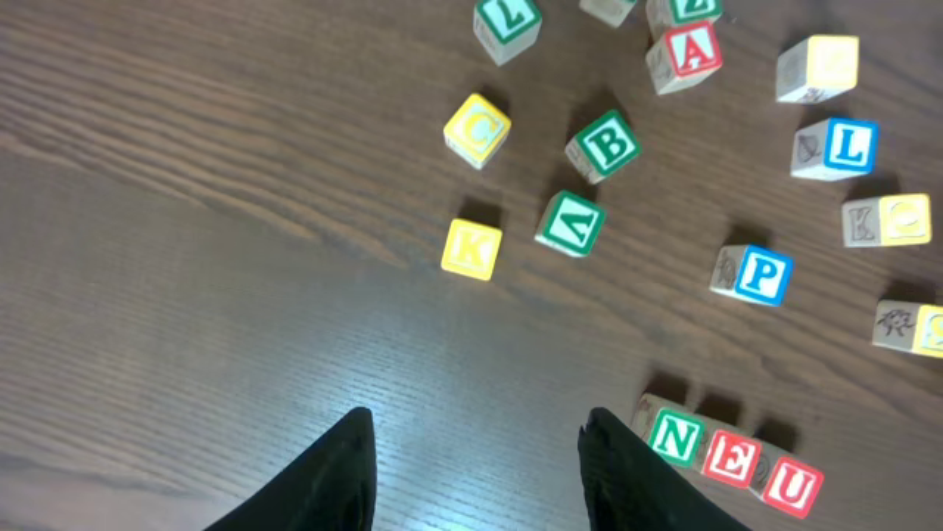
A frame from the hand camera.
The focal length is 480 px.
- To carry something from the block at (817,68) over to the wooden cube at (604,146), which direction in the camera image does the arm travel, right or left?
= left
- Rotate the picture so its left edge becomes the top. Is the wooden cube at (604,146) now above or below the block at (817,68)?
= above
